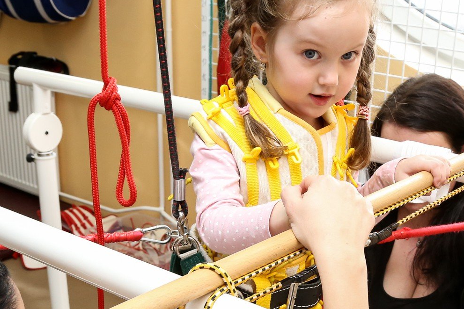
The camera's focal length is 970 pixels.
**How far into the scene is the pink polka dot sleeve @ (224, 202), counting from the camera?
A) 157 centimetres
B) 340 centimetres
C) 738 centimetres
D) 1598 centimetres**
A

